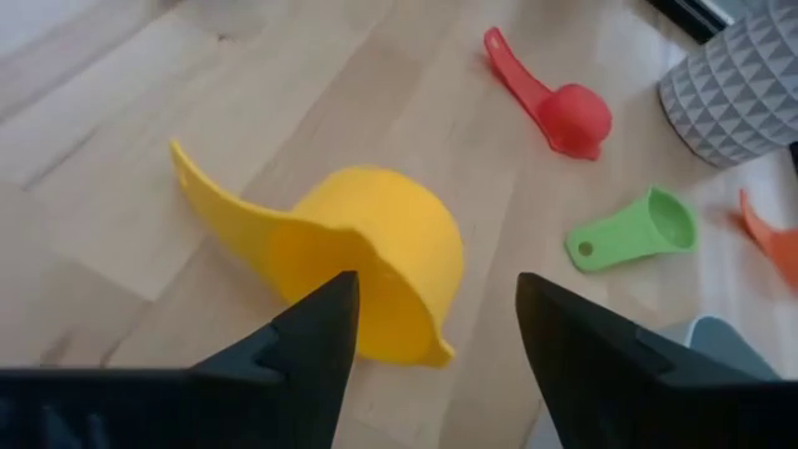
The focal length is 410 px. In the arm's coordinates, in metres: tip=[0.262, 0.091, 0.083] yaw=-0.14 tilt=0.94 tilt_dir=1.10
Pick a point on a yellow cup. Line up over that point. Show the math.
Yellow cup: pixel (369, 225)
Going straight down, the gripper lands at: (366, 339)
Error right in the picture ≈ -0.015 m
Error up in the picture ≈ 0.026 m
Picture right, in the arm's axes = (cos(yaw), sin(yaw)) = (cos(-0.14), sin(-0.14)) = (0.990, -0.140)
Picture up, in the arm's axes = (-sin(yaw), cos(yaw)) = (0.140, 0.990)
Move = error right · picture right + error up · picture up = -0.015 · (0.990, -0.140) + 0.026 · (0.140, 0.990) = (-0.011, 0.028) m
Target = tip + move = (0.262, 0.091) + (-0.011, 0.028) = (0.251, 0.119) m
Length of the move = √((-0.011)² + 0.028²) = 0.030 m
Lined up already (within 0.02 m)? 0.030 ≥ 0.02, so no
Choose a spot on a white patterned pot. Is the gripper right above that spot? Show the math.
White patterned pot: pixel (730, 87)
Going straight down, the gripper lands at: (366, 339)
Error right in the picture ≈ 0.343 m
Error up in the picture ≈ 0.263 m
Picture right, in the arm's axes = (cos(yaw), sin(yaw)) = (cos(-0.14), sin(-0.14)) = (0.990, -0.140)
Picture up, in the arm's axes = (-sin(yaw), cos(yaw)) = (0.140, 0.990)
Move = error right · picture right + error up · picture up = 0.343 · (0.990, -0.140) + 0.263 · (0.140, 0.990) = (0.376, 0.212) m
Target = tip + move = (0.262, 0.091) + (0.376, 0.212) = (0.638, 0.303) m
Length of the move = √(0.376² + 0.212²) = 0.432 m
Lined up (within 0.02 m)? 0.432 ≥ 0.02, so no
